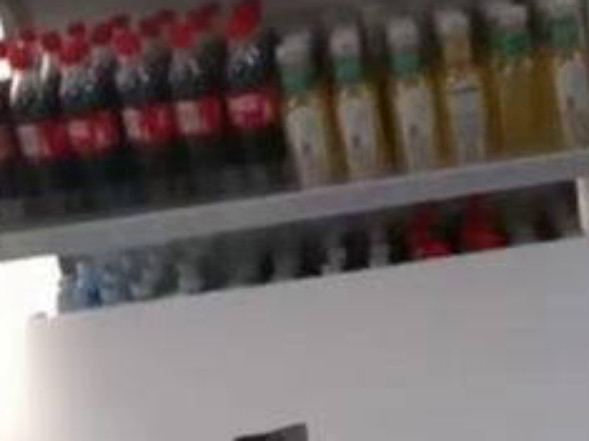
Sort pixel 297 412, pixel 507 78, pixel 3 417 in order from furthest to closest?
1. pixel 507 78
2. pixel 3 417
3. pixel 297 412

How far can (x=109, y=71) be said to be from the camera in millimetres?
1145

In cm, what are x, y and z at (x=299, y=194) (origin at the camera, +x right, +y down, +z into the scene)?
(1.1, -3.5, 113.0)

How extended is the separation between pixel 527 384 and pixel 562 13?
0.77 metres

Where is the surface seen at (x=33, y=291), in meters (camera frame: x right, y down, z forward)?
(-0.512, 0.144, 1.759)

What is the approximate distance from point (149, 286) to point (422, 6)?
1.944 ft

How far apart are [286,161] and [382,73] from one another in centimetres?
17.8

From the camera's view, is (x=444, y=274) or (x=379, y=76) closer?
(x=444, y=274)

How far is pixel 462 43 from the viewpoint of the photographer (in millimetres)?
1085

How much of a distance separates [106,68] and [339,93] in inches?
12.13

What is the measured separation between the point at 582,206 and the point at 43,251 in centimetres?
84.4

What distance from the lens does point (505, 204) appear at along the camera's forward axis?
1.32 metres

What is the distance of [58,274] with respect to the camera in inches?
60.50

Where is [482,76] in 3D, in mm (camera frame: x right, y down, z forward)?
(260, -198, 1109)

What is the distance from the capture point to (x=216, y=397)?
18.99 inches

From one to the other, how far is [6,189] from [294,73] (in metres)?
0.43

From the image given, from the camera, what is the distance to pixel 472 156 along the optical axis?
1117 millimetres

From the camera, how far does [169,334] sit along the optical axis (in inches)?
22.80

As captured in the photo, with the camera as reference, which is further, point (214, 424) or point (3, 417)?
point (3, 417)

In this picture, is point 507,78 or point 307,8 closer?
point 507,78

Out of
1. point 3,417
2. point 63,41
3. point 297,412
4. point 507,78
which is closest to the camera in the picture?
point 297,412

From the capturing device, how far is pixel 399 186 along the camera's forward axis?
1.11 meters

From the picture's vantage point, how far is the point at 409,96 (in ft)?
3.62
